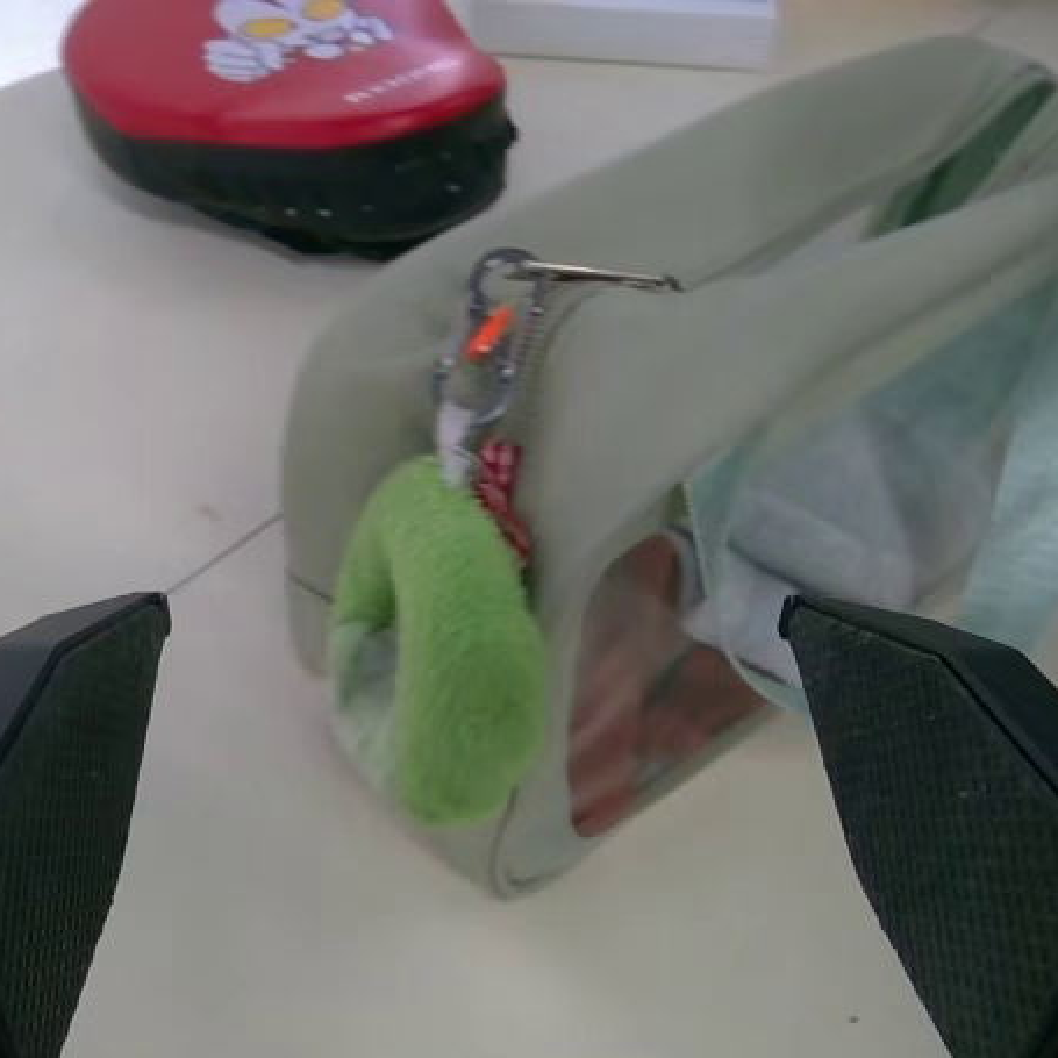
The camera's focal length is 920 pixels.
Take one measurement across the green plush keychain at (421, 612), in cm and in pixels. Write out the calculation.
Actual span ≈ 6.3 cm
Edge pixels: (381, 485), (488, 817)
Span in the image = √((488 - 381)² + (817 - 485)²) = 349 px
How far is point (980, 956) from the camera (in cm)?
6.9
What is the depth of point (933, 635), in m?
0.08
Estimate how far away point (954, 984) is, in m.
0.07
